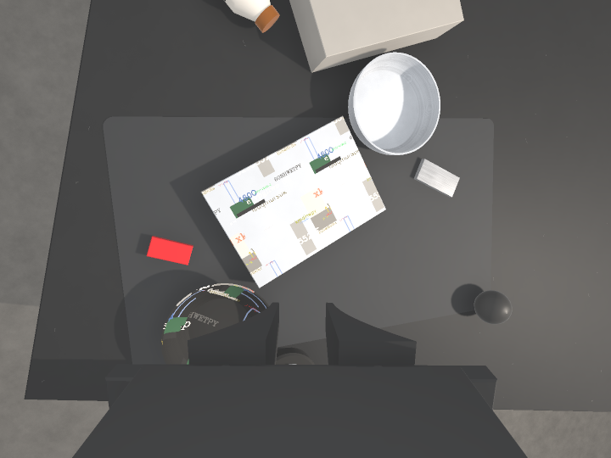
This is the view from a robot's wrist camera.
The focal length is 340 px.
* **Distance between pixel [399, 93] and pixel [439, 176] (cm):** 14
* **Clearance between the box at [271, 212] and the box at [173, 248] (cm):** 4
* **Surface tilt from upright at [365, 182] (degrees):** 90
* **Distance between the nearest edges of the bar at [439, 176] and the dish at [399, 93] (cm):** 3
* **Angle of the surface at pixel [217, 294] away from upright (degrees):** 44
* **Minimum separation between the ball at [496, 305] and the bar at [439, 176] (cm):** 17
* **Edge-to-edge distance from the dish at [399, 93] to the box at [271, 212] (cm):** 1
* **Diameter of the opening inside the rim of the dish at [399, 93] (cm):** 13
